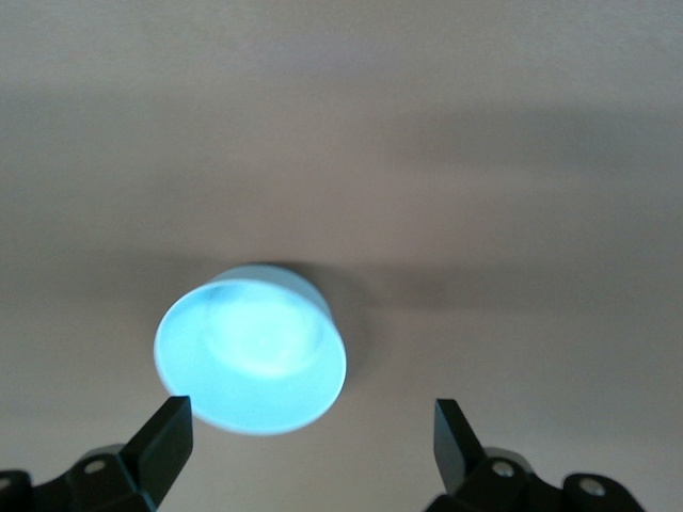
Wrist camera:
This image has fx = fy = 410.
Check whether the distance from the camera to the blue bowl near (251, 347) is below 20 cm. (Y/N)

N.

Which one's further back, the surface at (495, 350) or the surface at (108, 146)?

The surface at (495, 350) sits farther back.

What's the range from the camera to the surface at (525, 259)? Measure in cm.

Roughly 27.1 cm from the viewpoint.

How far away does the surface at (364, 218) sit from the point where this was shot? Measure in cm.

Close to 26.2 cm.

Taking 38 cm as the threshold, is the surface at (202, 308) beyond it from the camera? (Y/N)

N.

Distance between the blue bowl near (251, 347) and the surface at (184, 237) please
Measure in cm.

Around 9.4 cm, point to point.

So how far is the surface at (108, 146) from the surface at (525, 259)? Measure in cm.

They're about 27.1 cm apart.

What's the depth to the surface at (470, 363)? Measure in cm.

About 30.7 cm from the camera.

